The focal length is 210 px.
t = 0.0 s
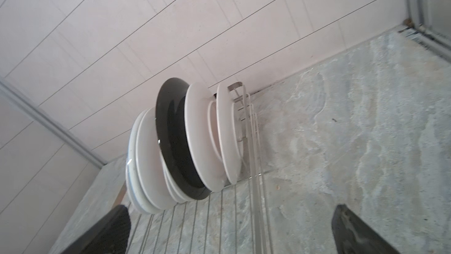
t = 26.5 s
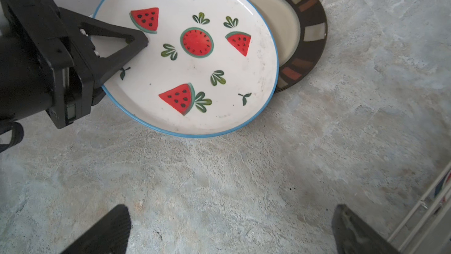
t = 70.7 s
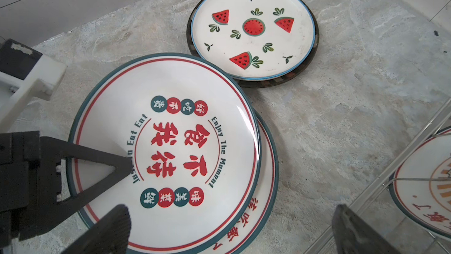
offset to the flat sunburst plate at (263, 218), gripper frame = 43 mm right / 123 mm down / 85 mm forward
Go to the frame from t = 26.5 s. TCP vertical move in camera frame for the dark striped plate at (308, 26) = up
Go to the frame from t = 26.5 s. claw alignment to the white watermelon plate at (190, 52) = 39 mm left / 22 mm up
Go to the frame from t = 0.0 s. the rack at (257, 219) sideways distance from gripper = 58 mm right
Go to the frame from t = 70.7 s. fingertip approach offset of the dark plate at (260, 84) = 218 mm
